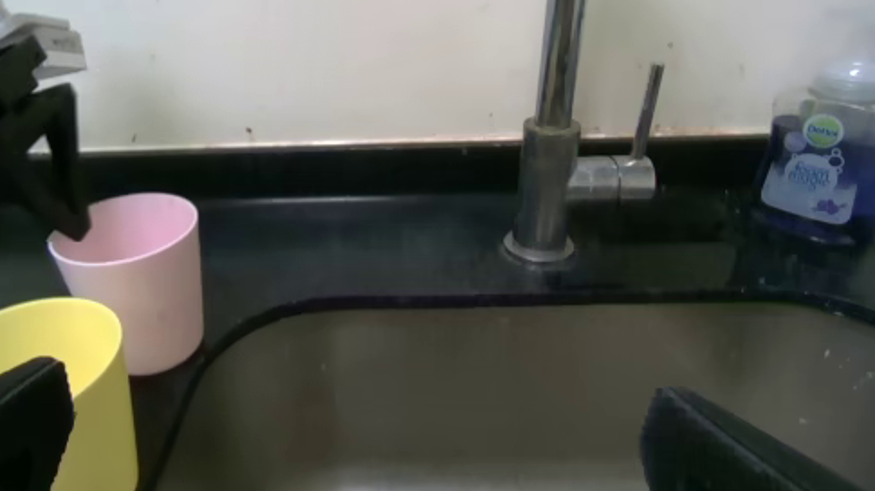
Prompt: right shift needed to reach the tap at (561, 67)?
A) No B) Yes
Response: B)

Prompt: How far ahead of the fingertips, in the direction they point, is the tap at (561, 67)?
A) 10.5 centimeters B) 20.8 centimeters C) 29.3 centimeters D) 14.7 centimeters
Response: C)

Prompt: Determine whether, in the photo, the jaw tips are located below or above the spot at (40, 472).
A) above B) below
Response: A)

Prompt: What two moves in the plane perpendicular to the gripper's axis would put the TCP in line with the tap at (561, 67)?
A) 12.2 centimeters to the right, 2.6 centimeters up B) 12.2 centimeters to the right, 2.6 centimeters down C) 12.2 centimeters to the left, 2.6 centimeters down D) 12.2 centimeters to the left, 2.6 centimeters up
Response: B)

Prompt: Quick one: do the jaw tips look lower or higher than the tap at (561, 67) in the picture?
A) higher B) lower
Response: B)

